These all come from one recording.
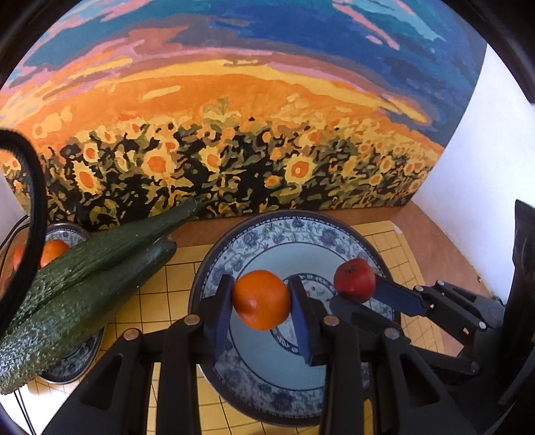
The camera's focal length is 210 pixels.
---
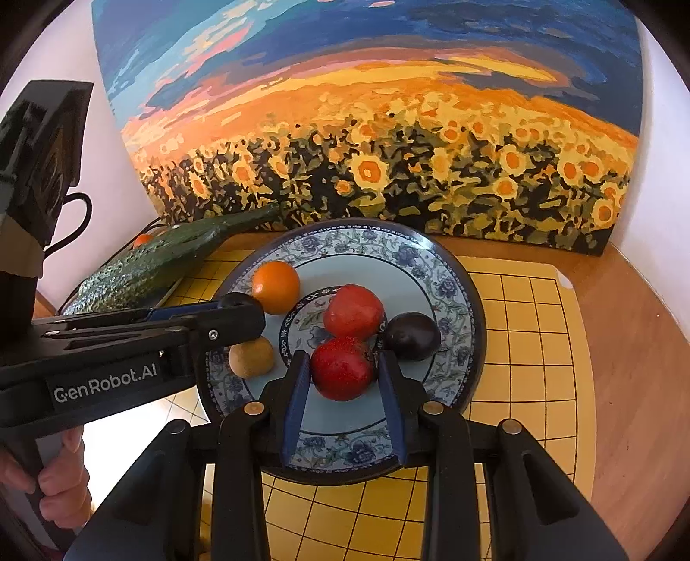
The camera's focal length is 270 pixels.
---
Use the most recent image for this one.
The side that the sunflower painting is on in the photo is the right.
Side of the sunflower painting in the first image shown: left.
